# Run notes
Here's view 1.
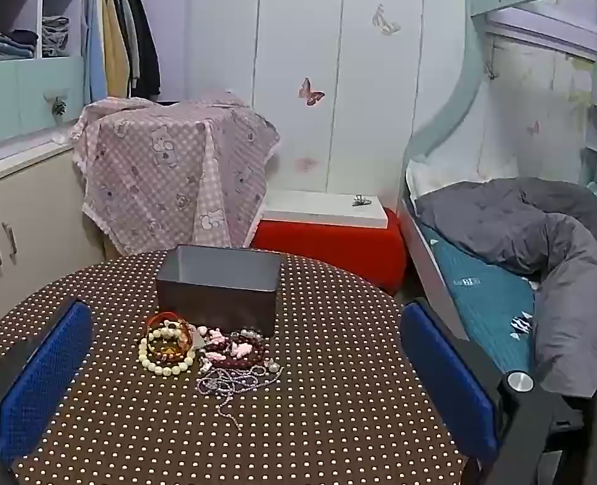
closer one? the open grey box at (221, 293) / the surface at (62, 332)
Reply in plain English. The open grey box at (221, 293) and the surface at (62, 332) differ in depth, and the closer of them is the surface at (62, 332).
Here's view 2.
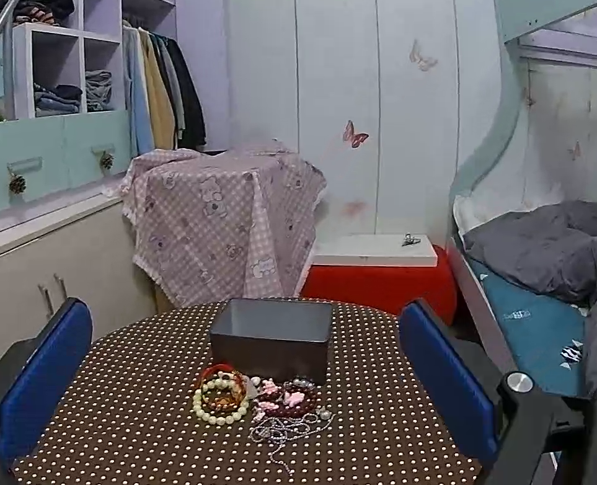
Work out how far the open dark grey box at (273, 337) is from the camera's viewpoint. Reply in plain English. The estimated depth of the open dark grey box at (273, 337) from the camera is 43.9 cm.
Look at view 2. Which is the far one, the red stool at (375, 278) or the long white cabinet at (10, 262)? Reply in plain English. Measured from the camera, the farther of the red stool at (375, 278) and the long white cabinet at (10, 262) is the red stool.
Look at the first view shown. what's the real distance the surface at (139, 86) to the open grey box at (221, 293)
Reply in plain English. As the crow flies, the surface at (139, 86) to the open grey box at (221, 293) is 140.3 cm.
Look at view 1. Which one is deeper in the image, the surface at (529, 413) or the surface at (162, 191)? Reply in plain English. Comparing the surface at (529, 413) and the surface at (162, 191), the more distant object is the surface at (162, 191).
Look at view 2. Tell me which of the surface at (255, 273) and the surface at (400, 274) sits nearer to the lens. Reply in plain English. The surface at (255, 273) and the surface at (400, 274) differ in depth, and the closer of them is the surface at (255, 273).
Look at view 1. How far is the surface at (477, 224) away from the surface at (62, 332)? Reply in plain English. The distance separating the surface at (477, 224) and the surface at (62, 332) is roughly 144.8 cm.
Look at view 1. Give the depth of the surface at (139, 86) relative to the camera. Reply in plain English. The estimated depth of the surface at (139, 86) from the camera is 146.5 cm.
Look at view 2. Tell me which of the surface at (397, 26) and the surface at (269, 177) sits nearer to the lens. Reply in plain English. Of the two, the surface at (397, 26) and the surface at (269, 177), the one nearest the camera is the surface at (269, 177).
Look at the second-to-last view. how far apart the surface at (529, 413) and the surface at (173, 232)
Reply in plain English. Straight-line distance, the surface at (529, 413) to the surface at (173, 232): 124.4 cm.
